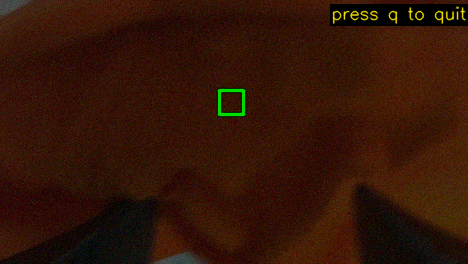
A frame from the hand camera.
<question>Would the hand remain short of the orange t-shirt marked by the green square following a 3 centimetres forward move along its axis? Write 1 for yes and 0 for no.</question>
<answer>0</answer>
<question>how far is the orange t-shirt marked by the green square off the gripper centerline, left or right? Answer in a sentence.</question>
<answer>The sideways correction needed to align the end effector with the orange t-shirt marked by the green square is 0.7 centimetres to the left.</answer>
